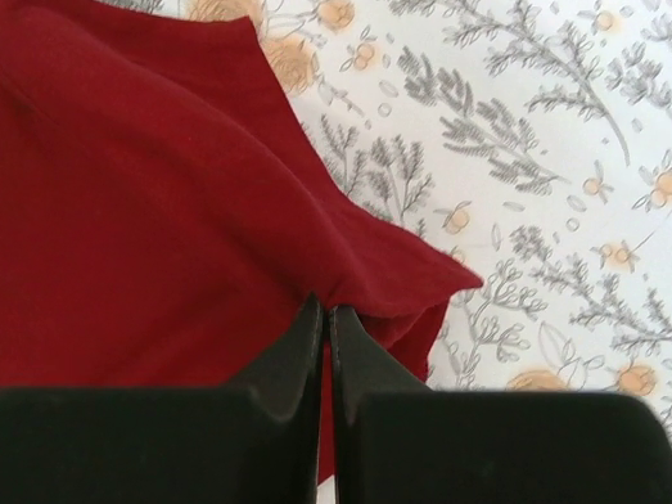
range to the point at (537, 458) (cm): 3.1
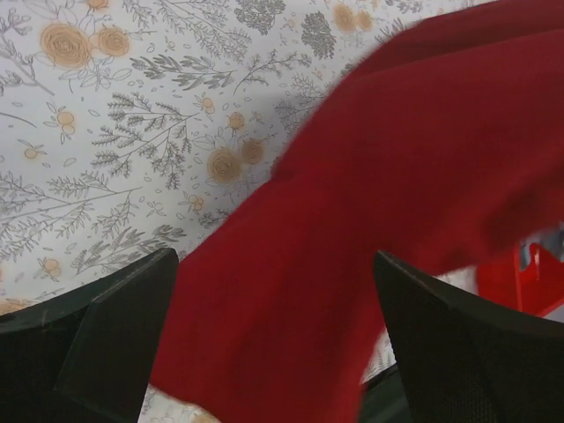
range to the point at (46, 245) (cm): 29.9
